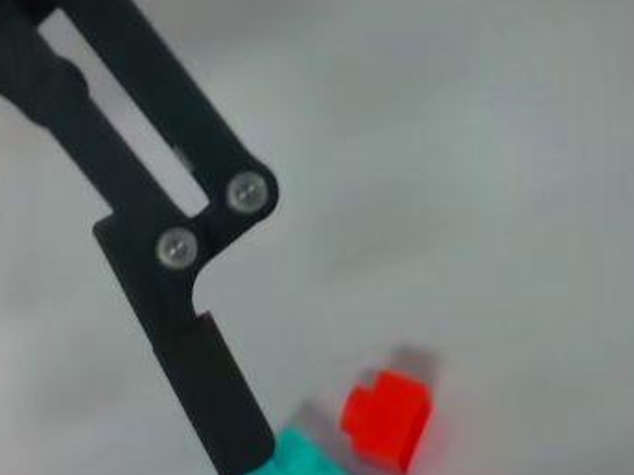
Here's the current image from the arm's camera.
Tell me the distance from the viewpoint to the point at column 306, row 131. approximately 24.0 centimeters
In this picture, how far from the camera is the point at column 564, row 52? approximately 23.6 centimeters
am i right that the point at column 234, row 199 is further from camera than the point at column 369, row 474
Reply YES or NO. NO
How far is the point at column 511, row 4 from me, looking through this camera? approximately 24.2 centimeters
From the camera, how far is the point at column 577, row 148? approximately 22.8 centimeters
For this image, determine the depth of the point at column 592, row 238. approximately 22.1 centimeters
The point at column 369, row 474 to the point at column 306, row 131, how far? approximately 7.5 centimeters
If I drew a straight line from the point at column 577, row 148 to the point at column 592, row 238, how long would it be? approximately 2.0 centimeters
